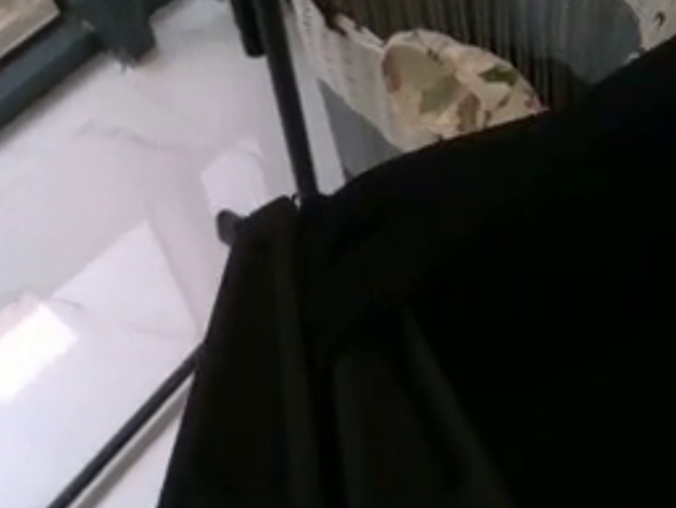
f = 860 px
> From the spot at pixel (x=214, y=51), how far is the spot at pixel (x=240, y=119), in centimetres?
~20 centimetres.
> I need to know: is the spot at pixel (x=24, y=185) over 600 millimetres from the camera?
Yes.
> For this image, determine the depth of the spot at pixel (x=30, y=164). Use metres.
~1.42 metres.
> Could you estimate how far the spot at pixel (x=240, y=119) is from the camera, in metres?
~1.42 metres.
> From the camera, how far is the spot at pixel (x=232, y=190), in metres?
~1.33 metres.
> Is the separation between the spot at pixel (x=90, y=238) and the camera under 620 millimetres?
No.
